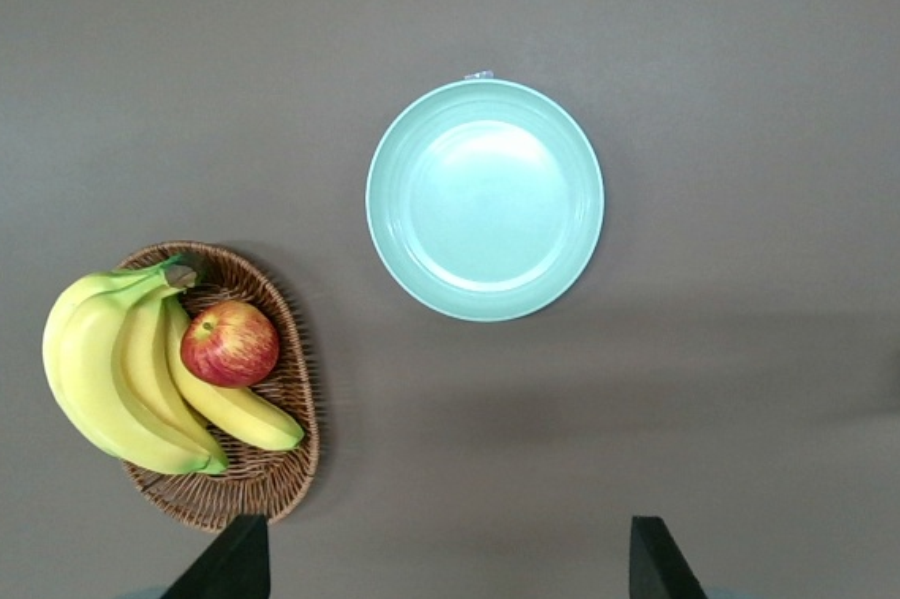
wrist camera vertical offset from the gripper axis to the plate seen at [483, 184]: Moving 12.7 centimetres up aligns it.
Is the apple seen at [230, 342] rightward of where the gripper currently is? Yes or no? no
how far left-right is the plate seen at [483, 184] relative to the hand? Around 0.3 centimetres right.
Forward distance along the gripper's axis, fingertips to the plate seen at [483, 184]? It's 37.0 centimetres.
